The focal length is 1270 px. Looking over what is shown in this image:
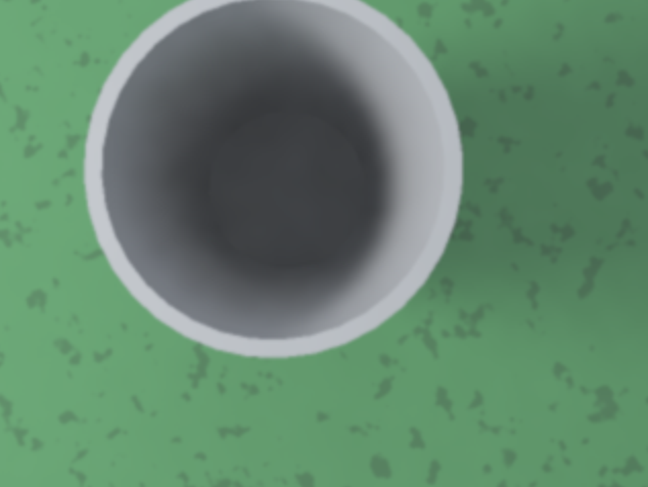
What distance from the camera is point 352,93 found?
10.86 inches

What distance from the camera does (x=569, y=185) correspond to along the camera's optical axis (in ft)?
1.08

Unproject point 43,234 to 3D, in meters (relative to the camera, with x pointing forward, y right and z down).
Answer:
(0.329, -0.073, -0.002)

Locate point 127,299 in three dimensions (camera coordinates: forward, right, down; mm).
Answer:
(329, -51, 15)

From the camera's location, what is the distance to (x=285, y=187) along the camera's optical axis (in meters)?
0.33

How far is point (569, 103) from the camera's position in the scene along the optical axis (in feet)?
1.08

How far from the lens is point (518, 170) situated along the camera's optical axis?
330 mm

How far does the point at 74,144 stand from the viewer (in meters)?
0.33

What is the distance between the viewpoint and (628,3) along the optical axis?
0.33 meters

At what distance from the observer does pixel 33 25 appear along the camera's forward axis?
0.33 meters
